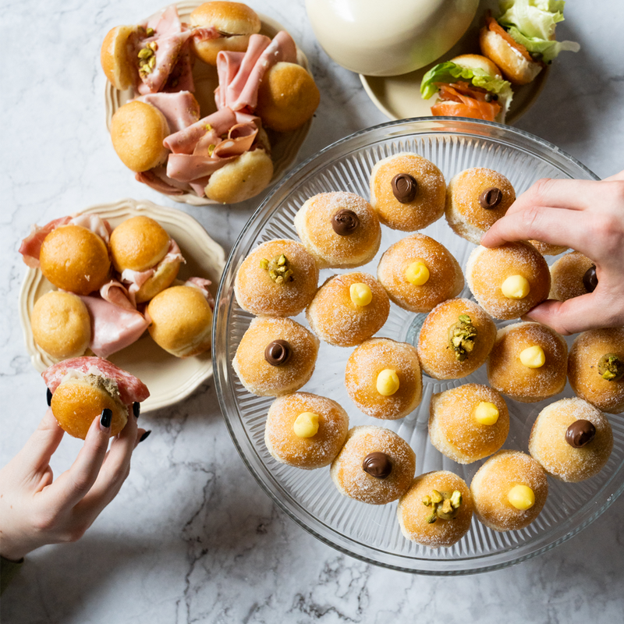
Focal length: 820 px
(1) Would the cream colored plate at pixel <145, 350> be more than 0.3 metres from the camera in this shot?
(A) No
(B) Yes
Solution: B
(2) What's the depth of the sandwich with lettuce at pixel <468, 89> in this frame?
(A) 1.116 metres
(B) 0.660 metres
Solution: B
(3) Distance of the sandwich with lettuce at pixel <468, 89> relative to the pink cured meat at pixel <105, 369>?
(A) 0.088 metres
(B) 0.361 metres
(C) 0.178 metres
(D) 0.043 metres
Solution: B
(4) If I drew a straight line from the cream colored plate at pixel <145, 350> to the plate of sandwiches at pixel <125, 296>, how long would it be?
(A) 0.022 metres
(B) 0.034 metres
(C) 0.052 metres
(D) 0.079 metres
Solution: C
